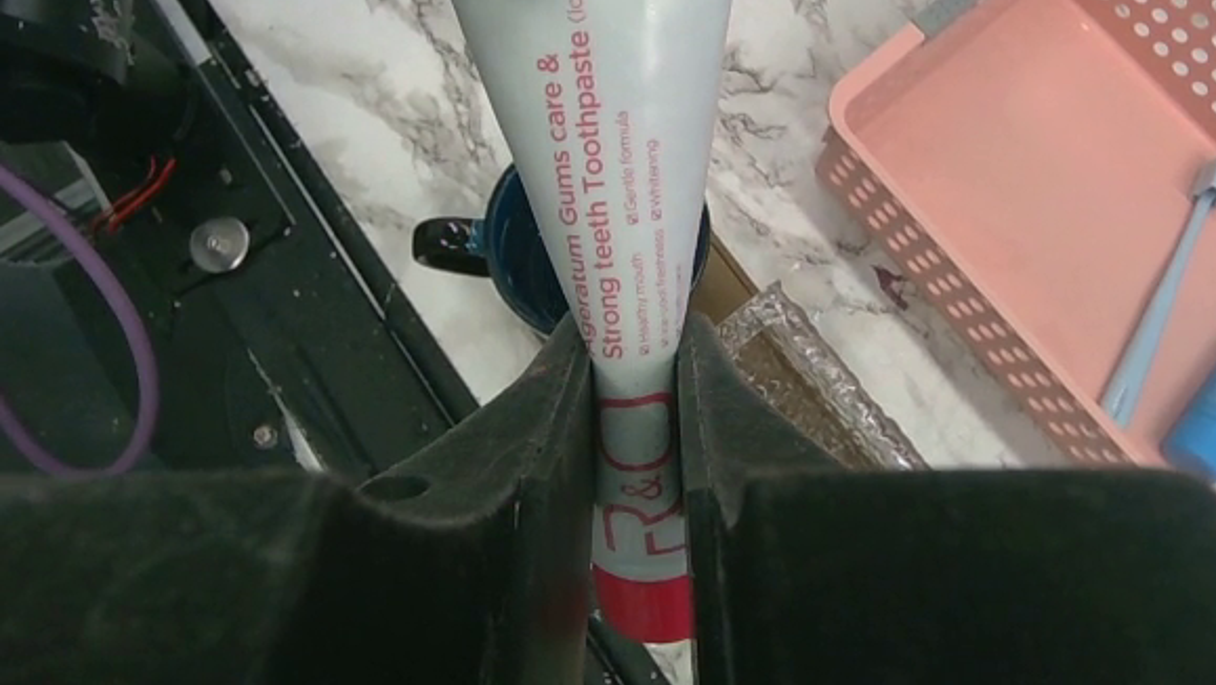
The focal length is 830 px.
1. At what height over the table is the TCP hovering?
The tips are 0.279 metres up.
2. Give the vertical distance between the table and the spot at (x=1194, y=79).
Its height is 0.026 metres.
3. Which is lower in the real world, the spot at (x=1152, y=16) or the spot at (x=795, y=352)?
It's the spot at (x=1152, y=16).
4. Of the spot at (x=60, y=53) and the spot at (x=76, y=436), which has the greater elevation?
The spot at (x=60, y=53) is higher.
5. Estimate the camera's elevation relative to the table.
The camera is at 0.428 metres.
